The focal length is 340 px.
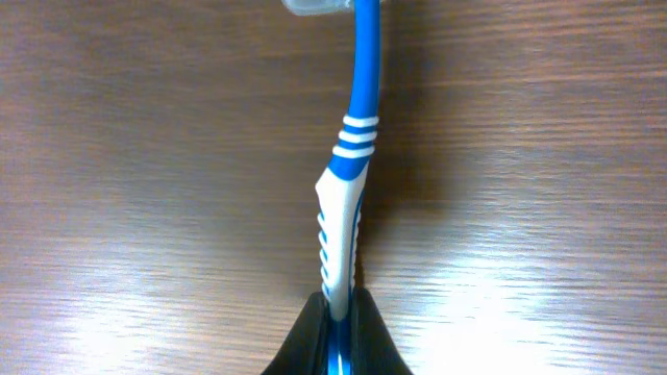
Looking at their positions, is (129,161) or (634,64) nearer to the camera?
(634,64)

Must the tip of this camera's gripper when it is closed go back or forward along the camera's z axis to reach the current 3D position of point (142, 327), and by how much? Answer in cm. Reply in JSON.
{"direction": "forward", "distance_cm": 2.5}

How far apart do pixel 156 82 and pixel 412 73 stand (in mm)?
71

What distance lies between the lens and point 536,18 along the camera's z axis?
76 millimetres

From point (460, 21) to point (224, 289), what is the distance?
10.2 cm

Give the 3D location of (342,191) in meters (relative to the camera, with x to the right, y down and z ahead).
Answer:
(0.003, 0.001, 0.079)

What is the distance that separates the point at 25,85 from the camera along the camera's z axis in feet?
0.345

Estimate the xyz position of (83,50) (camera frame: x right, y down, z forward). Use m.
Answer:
(-0.072, -0.040, 0.098)

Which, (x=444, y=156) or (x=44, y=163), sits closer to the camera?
(x=444, y=156)

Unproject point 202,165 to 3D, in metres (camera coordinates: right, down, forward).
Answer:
(-0.038, -0.006, 0.100)

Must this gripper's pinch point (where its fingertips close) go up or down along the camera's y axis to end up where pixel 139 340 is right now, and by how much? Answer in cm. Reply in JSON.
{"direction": "down", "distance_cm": 2.1}

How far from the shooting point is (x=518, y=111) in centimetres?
8.2

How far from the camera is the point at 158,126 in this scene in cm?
10.0

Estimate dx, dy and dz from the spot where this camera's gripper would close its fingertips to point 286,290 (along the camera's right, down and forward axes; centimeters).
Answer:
(-1.4, -0.2, 1.1)

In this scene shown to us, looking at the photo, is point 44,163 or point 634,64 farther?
point 44,163

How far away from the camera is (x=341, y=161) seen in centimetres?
7.9

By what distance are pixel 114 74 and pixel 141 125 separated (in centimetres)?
1.6

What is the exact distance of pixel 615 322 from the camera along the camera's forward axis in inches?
3.52

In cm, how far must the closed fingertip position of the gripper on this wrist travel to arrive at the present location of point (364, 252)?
1.9

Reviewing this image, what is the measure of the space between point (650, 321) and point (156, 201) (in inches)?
5.63

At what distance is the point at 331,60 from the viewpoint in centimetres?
8.7

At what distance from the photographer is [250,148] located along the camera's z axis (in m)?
0.096

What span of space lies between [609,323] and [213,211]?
11.5 centimetres

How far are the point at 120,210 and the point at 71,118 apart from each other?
0.032 m

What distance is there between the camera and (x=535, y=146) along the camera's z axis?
83mm
